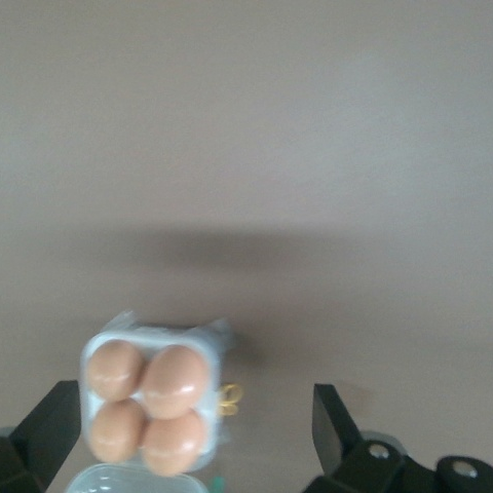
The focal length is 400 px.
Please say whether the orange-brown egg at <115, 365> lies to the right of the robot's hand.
No
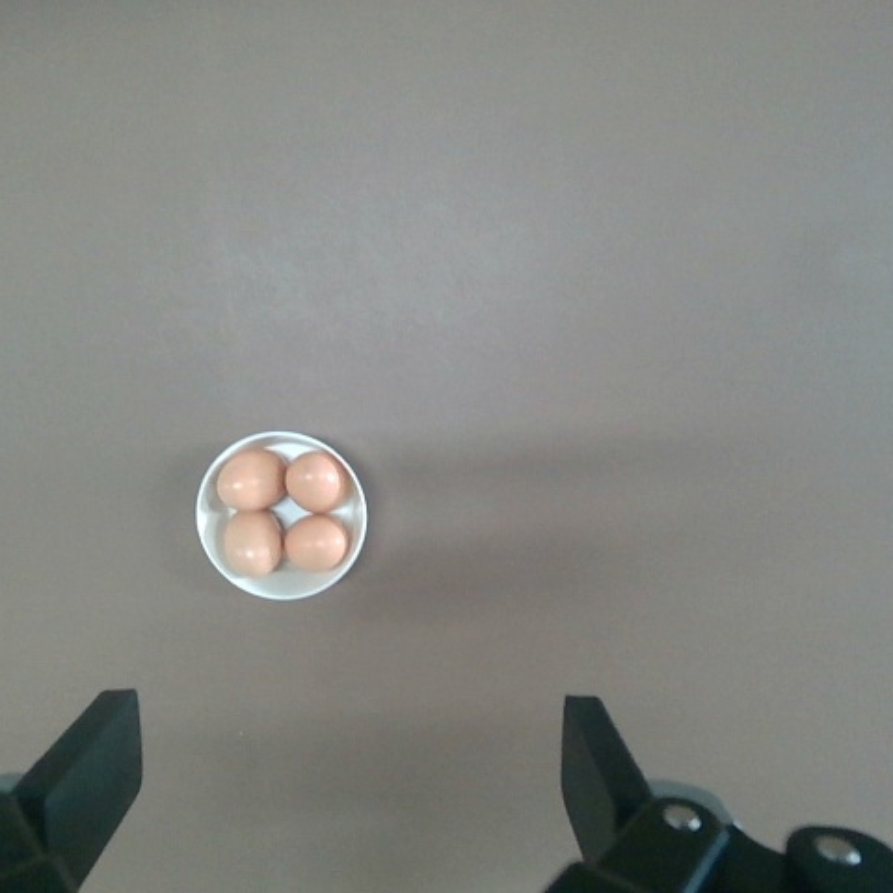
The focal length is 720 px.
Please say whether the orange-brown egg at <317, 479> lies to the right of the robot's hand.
No
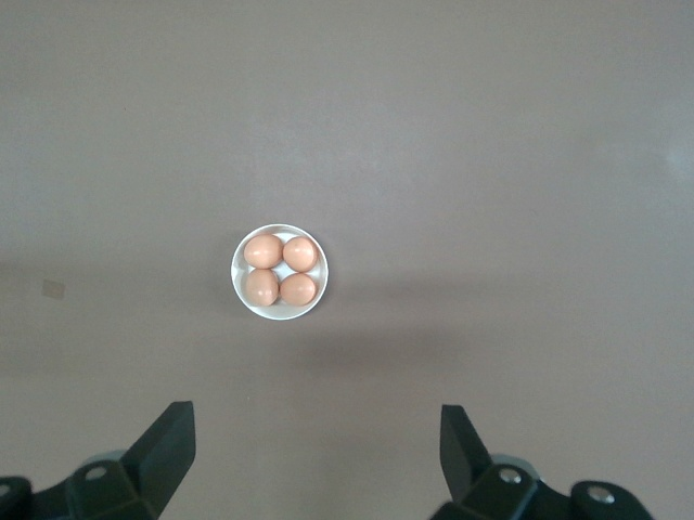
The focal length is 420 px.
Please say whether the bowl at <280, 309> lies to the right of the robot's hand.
No
